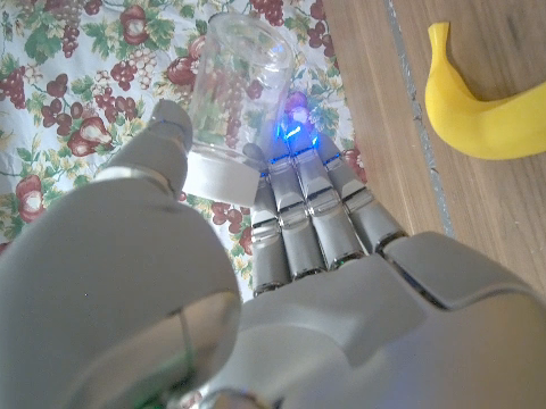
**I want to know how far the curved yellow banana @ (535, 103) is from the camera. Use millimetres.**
Looks like 118 millimetres.

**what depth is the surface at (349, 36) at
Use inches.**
Approximately 17.8 inches.

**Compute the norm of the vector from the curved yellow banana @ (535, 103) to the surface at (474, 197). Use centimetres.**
Around 11.8 centimetres.

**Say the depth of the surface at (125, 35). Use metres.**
Roughly 0.620 metres from the viewpoint.

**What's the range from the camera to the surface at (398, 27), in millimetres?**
283 millimetres, roughly.

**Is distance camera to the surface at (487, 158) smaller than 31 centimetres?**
yes

